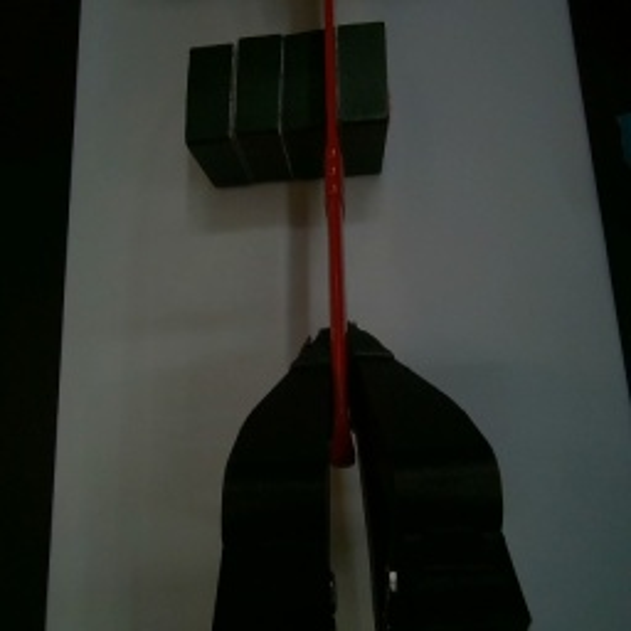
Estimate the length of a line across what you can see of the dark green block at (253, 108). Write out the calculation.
Physical size ≈ 1.7 cm
Edge pixels: (239, 110), (280, 107)
Size in the image = √((280 - 239)² + (110 - 107)²) = 41 px
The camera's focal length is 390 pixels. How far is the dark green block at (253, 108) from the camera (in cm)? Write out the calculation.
Depth = focal length × physical size / size in the image = 390 × 1.7 / 41 = 16.2 cm
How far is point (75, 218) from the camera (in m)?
0.200
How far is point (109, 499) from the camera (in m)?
0.173
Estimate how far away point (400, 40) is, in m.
0.194
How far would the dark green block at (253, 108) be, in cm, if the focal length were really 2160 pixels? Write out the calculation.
Depth = focal length × physical size / size in the image = 2160 × 1.7 / 41 = 89.6 cm
